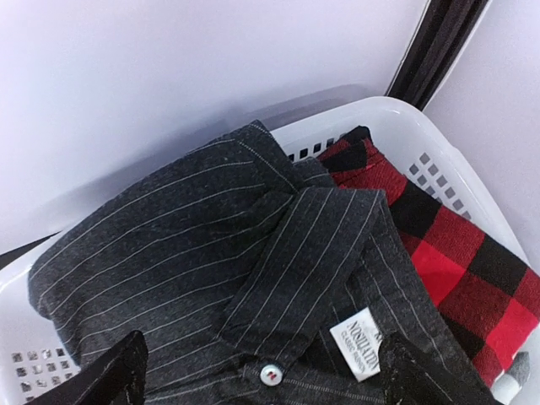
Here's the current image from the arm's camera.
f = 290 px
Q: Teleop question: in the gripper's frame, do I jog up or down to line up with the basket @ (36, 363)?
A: Go down.
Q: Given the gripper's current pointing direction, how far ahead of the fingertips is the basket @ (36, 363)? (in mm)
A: Looks like 13 mm.
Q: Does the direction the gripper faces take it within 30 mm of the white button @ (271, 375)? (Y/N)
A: N
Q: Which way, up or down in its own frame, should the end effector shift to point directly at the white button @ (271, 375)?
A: Move down.
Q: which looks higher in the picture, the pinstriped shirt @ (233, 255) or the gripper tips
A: The pinstriped shirt @ (233, 255) is higher in the picture.
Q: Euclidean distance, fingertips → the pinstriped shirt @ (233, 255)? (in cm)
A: Around 5.4 cm to the pinstriped shirt @ (233, 255).
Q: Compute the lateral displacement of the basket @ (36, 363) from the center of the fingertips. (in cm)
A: I'd say 15.8 cm to the left.
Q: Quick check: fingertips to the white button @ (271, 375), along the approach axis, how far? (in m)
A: 0.016 m in the pointing direction.
